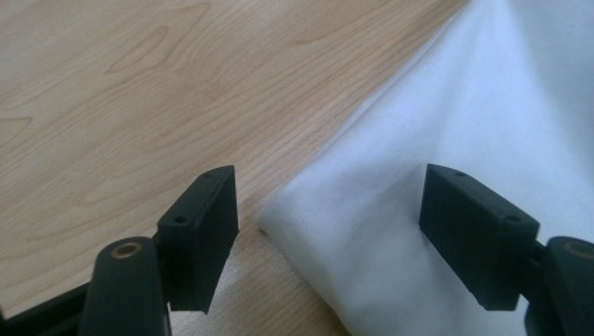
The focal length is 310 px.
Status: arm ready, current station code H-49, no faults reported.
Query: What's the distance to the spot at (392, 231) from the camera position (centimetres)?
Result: 10 cm.
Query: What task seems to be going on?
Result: Picking up or folding a cloth
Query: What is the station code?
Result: H-49
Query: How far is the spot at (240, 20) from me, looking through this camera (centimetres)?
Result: 15 cm.
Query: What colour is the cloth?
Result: White, slightly bluish
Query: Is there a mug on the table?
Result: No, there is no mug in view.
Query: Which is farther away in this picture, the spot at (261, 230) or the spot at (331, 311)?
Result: The spot at (261, 230).
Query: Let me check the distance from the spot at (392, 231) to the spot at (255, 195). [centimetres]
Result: 5 cm.
